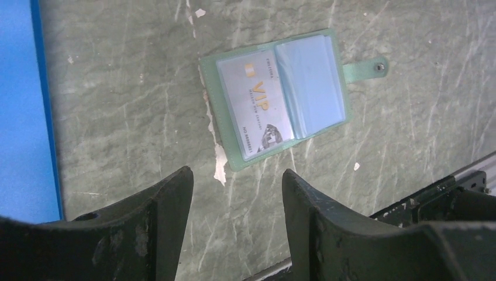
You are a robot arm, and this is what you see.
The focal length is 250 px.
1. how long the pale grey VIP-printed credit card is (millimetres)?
89 mm
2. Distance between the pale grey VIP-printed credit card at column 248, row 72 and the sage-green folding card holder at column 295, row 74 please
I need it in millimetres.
47 mm
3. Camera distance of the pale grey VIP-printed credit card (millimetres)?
228 mm
